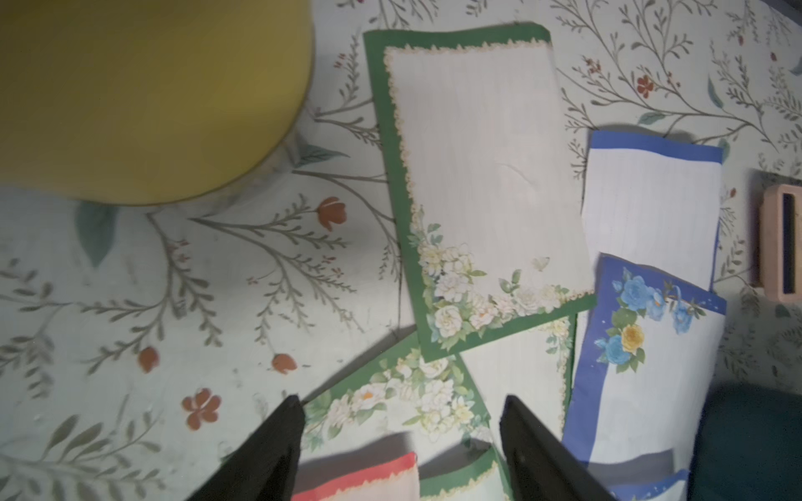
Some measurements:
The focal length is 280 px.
Operator: Give the straight-line distance between the green-bordered sheet at pixel x=486, y=186 and the tool tip. Use centimeters.
Robot: 12.4 cm
